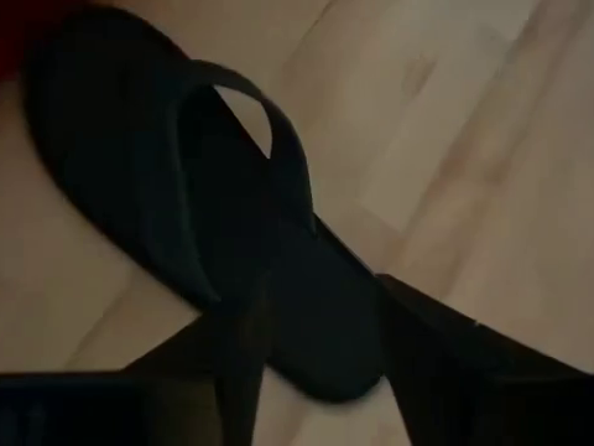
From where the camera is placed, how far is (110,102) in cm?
23.7

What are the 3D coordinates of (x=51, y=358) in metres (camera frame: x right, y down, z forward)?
(-0.136, 0.075, 0.214)

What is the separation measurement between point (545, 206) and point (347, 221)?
17.2 centimetres

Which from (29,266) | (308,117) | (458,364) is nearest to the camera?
(458,364)

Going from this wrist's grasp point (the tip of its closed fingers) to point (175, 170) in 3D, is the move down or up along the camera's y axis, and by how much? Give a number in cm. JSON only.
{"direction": "up", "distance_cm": 5.2}

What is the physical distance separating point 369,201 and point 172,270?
140 millimetres

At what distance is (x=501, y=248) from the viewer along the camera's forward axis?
1.005 feet

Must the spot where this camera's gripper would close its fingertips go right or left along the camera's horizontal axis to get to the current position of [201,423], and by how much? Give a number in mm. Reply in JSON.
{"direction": "left", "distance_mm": 18}

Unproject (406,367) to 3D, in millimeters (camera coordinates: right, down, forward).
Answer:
(23, 30, 83)

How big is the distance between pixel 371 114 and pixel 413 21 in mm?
92

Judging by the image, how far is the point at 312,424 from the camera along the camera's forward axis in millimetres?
247

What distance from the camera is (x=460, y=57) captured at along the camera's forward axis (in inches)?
12.83

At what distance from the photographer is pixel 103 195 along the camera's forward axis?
0.749ft

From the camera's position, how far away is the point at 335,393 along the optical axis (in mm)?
252

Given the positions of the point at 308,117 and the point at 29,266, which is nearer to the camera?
the point at 29,266

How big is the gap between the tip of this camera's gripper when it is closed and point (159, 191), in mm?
158

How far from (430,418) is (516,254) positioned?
276 millimetres

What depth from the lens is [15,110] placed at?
22.9cm

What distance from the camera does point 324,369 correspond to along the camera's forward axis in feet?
0.814

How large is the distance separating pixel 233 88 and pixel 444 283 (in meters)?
0.199

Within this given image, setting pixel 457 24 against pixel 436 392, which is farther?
pixel 457 24

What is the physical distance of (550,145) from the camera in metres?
0.337

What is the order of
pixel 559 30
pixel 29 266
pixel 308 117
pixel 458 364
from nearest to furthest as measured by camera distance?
pixel 458 364, pixel 29 266, pixel 308 117, pixel 559 30

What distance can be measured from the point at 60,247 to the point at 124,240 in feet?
0.118

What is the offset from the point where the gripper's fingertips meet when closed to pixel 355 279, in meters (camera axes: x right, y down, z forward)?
(0.031, 0.016, 0.150)

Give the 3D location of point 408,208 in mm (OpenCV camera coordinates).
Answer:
(80, -10, 290)
